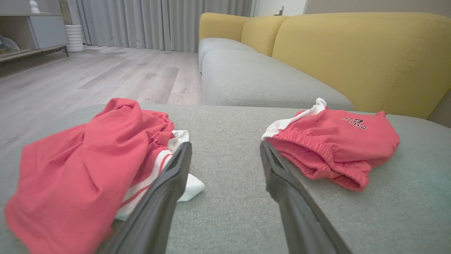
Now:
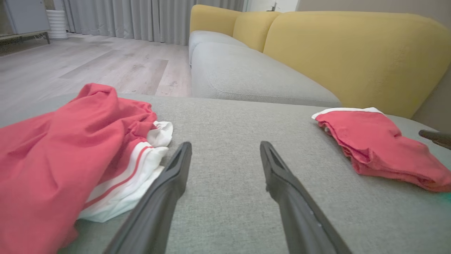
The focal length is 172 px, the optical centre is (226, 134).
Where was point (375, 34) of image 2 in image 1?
[385, 35]
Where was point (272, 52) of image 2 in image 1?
[281, 56]
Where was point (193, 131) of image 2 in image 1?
[207, 138]
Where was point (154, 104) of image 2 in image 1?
[170, 113]
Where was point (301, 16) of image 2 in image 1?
[308, 19]
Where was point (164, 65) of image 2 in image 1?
[175, 72]
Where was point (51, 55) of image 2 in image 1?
[70, 67]
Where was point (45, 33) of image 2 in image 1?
[64, 46]
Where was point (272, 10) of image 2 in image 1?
[279, 14]
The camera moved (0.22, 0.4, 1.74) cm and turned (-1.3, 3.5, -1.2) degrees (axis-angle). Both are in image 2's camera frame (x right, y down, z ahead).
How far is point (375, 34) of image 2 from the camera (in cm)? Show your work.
In image 1: (385, 35)
Lens distortion: too large to triangulate
Estimated depth ≈ 61.2 cm
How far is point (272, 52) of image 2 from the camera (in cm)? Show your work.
In image 1: (281, 56)
Lens distortion: small
With the camera's turn undone = (281, 56) rotated by (1.3, -3.5, 1.2) degrees = (272, 54)
Shift in y = 54 - 52 = 2 px, too small to triangulate
Estimated depth ≈ 136.0 cm
